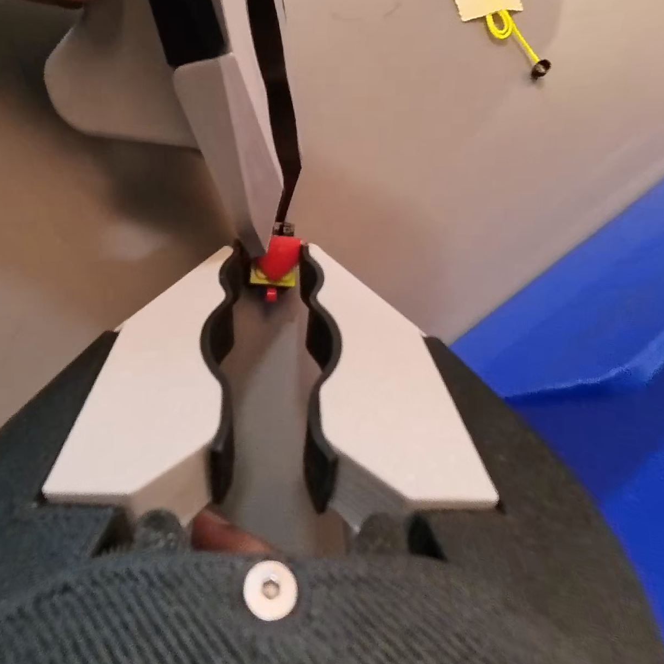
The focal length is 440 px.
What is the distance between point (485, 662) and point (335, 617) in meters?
0.01

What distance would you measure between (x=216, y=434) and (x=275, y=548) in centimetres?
10.7

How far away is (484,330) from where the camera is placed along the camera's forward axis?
0.17 metres

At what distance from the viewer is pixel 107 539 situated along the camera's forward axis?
5.9 centimetres

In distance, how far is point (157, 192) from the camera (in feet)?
0.50

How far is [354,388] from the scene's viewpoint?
0.08 meters

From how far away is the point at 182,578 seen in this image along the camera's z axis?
5.2 centimetres

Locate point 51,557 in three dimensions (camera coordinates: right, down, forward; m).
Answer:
(-0.036, 0.029, 0.055)

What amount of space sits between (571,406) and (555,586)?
0.16 m

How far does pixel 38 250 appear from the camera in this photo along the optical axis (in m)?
0.14

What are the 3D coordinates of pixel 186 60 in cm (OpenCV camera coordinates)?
(-3.2, -6.0, 8.7)

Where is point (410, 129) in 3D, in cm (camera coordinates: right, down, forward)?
(3.2, -8.8, 18.7)

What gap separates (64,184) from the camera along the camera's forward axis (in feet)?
0.47

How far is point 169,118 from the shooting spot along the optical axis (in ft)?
0.35

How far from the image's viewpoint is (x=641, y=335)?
90mm
